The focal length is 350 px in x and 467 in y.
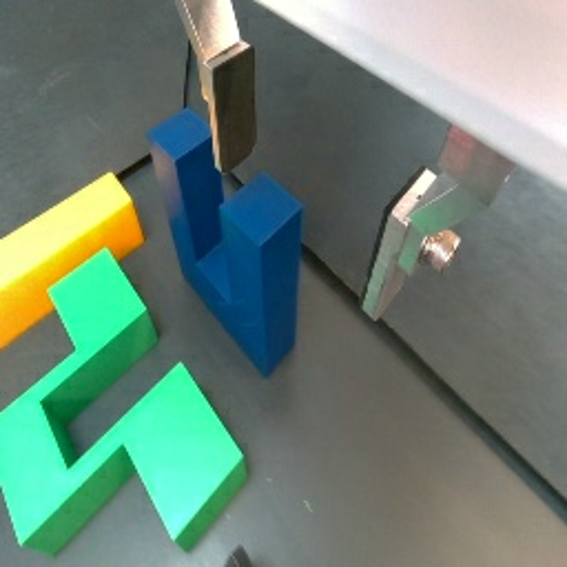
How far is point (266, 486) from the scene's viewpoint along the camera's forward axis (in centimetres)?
20.8

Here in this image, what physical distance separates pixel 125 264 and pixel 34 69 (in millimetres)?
154

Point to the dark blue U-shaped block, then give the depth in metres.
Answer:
(229,249), 0.190 metres

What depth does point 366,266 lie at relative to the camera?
0.850 ft

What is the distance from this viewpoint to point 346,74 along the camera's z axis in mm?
274

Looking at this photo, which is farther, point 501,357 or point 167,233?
point 167,233

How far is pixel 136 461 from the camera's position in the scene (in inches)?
7.29

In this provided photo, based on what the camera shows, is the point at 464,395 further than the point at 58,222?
No

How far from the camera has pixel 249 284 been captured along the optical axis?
0.191m

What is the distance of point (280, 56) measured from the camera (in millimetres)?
307

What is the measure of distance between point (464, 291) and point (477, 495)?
9.3 centimetres

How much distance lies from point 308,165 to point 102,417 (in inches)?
8.24

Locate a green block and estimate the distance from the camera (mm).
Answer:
(162, 437), 192 mm

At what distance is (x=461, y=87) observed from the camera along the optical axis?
65mm

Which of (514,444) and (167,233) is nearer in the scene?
(514,444)

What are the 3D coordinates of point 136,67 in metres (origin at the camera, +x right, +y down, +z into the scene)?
(-0.140, -0.164, 0.344)

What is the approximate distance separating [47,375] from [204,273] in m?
0.106

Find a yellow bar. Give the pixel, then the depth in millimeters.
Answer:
(63,240), 254 millimeters

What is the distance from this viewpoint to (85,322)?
22.8 cm

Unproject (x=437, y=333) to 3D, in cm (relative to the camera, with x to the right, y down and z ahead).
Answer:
(10.8, 2.4, 23.2)
